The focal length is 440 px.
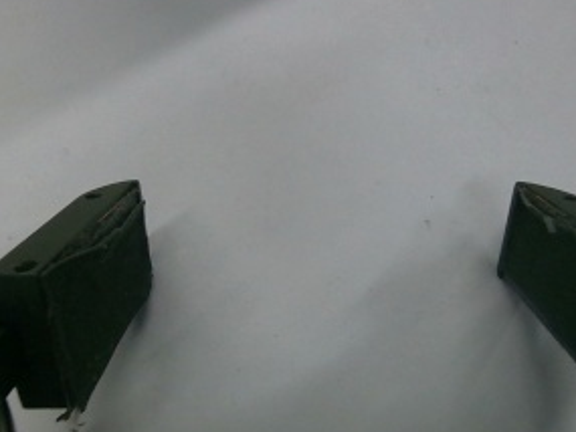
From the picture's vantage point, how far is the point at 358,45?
5.18 inches

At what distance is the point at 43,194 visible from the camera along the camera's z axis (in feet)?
0.363

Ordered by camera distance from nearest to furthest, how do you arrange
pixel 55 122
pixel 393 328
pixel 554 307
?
pixel 554 307 < pixel 393 328 < pixel 55 122

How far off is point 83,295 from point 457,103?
10.6 centimetres

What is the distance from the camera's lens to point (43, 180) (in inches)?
4.42

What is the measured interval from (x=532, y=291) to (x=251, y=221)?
2.44 inches

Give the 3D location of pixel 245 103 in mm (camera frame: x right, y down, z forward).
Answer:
(-12, -31, 122)

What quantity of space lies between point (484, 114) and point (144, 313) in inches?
4.04

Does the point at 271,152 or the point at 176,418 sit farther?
the point at 271,152

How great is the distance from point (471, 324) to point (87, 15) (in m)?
0.141

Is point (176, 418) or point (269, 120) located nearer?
point (176, 418)

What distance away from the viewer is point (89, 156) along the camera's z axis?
11.5 centimetres

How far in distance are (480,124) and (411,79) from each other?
0.023 meters

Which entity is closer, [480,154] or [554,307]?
[554,307]

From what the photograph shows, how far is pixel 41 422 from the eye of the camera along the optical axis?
0.084 m

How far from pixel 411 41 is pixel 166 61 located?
74mm

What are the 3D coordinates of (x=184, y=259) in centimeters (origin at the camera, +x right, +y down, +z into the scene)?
(-2.4, 1.0, 10.3)

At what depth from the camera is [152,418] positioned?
0.291 feet

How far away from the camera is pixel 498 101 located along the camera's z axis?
123mm

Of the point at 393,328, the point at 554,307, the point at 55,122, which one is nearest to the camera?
the point at 554,307

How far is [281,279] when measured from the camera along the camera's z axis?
10.1 centimetres

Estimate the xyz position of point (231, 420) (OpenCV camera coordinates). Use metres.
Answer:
(-0.011, 0.041, 0.089)

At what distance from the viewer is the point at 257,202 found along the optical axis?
4.31 inches
